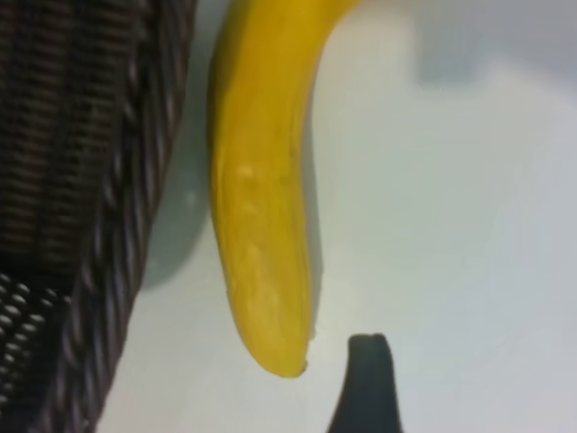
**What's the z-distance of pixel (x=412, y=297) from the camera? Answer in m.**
0.255 metres.

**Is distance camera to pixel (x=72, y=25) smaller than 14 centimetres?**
No.

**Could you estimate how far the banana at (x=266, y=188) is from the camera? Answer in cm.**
22.6 centimetres.

